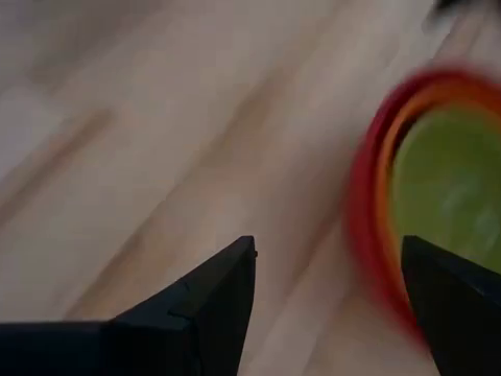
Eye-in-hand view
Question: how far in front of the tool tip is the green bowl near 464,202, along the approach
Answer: approx. 210 mm

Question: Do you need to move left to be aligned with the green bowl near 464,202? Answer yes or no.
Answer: no

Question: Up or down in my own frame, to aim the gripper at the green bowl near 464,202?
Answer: down

